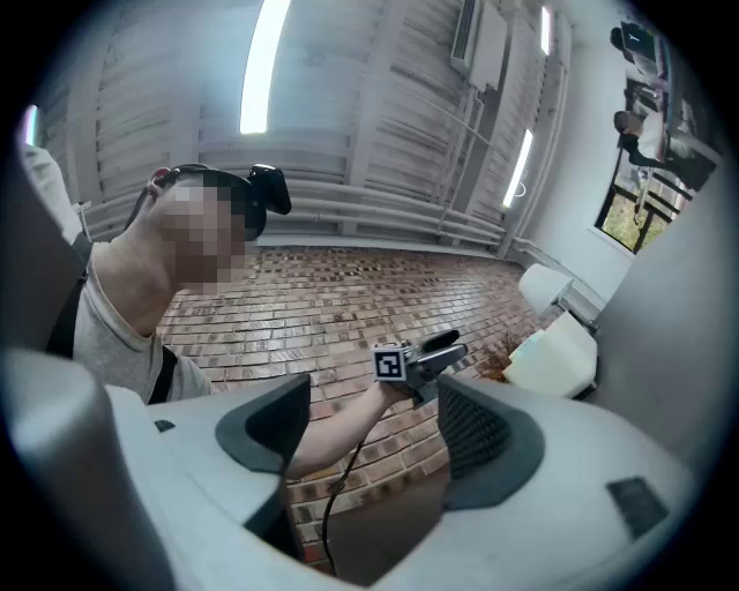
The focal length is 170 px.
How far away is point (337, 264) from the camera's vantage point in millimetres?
1259

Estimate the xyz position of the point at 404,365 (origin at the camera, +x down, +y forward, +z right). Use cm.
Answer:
(13.8, 31.6, 6.4)

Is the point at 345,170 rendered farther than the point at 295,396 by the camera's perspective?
Yes

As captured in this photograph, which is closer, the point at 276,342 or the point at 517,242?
the point at 276,342

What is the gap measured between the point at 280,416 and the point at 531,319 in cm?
195.3

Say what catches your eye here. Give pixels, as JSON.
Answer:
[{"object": "box", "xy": [553, 357]}]

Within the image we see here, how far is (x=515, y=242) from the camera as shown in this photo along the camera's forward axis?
2.467 meters

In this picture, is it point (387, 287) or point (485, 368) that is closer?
point (485, 368)

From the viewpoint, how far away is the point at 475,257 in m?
2.250

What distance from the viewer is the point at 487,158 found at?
1.630m

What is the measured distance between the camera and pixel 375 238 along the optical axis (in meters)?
1.885

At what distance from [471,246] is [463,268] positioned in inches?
50.86

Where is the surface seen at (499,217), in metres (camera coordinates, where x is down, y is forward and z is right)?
(-1.413, 2.679, 2.397)

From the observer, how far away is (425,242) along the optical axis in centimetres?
221.4

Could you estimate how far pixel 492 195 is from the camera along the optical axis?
7.608 feet

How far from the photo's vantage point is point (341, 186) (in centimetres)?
136.7

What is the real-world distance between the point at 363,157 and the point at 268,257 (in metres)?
1.291

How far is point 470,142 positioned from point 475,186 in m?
0.557
